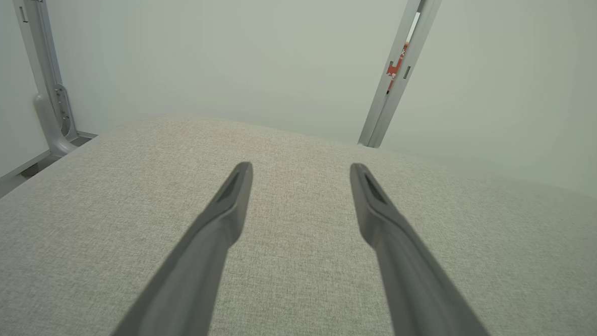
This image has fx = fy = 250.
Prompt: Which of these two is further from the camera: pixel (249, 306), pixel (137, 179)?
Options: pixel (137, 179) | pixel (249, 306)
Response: pixel (137, 179)

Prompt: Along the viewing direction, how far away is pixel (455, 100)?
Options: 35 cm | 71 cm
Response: 71 cm

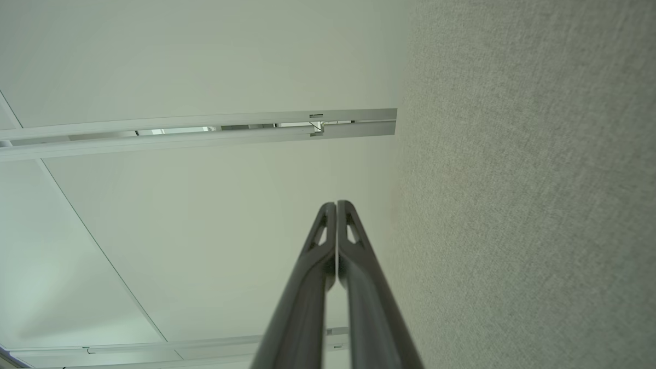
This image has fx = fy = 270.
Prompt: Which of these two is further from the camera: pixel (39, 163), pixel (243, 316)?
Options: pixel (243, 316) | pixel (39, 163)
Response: pixel (243, 316)

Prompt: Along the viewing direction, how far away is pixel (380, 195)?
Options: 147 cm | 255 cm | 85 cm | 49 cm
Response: 85 cm

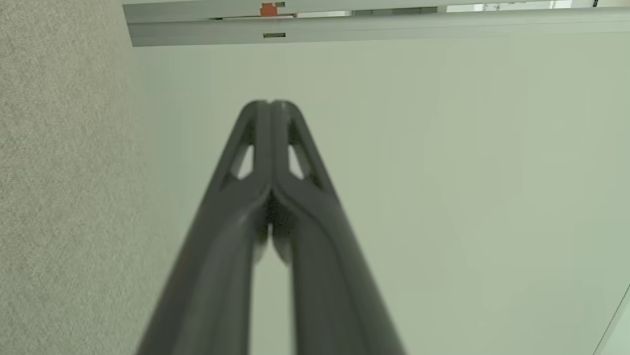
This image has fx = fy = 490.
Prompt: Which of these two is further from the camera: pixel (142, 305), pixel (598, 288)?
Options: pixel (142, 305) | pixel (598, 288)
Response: pixel (598, 288)

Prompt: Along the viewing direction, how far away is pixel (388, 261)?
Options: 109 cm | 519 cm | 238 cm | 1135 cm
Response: 109 cm

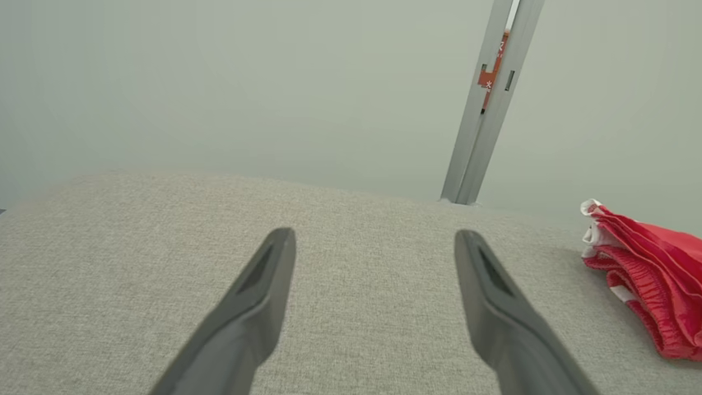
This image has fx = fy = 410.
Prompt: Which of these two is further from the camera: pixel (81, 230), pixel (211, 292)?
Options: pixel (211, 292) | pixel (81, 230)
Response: pixel (81, 230)

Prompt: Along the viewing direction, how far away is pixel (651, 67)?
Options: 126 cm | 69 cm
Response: 69 cm

